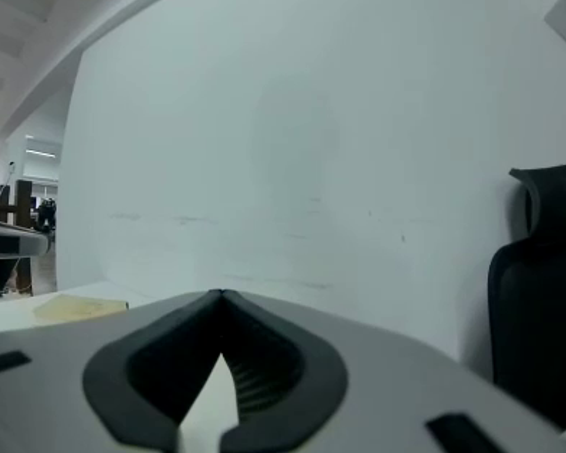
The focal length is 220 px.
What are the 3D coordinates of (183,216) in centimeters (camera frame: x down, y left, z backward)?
(-2.5, 30.7, -63.2)

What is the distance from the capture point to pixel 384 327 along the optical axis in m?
0.531

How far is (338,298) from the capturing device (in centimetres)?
55.1

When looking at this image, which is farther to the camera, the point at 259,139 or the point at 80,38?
the point at 80,38

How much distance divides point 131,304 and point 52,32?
283.5cm

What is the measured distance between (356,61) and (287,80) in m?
0.200

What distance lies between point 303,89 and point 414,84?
0.295 meters

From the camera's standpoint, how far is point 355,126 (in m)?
0.516

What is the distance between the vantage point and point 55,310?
37.5 centimetres

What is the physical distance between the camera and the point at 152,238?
66.7 cm

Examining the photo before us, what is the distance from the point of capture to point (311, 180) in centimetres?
54.7

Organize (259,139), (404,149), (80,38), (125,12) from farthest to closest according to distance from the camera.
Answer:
(80,38) > (125,12) > (259,139) > (404,149)

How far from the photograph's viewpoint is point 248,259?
1.947ft

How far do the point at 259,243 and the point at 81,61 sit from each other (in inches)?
65.65

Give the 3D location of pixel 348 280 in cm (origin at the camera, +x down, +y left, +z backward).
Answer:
(12.9, -15.7, -54.4)

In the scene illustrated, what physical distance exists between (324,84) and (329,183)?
26.7 centimetres

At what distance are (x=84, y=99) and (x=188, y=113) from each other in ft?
2.850

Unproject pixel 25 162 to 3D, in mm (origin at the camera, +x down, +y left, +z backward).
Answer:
(-1036, 4975, -2275)

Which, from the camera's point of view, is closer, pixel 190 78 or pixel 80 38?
pixel 190 78

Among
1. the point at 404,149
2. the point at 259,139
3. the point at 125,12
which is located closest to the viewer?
the point at 404,149

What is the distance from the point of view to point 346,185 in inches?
20.95

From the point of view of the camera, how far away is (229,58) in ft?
1.855

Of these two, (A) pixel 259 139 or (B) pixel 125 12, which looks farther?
(B) pixel 125 12
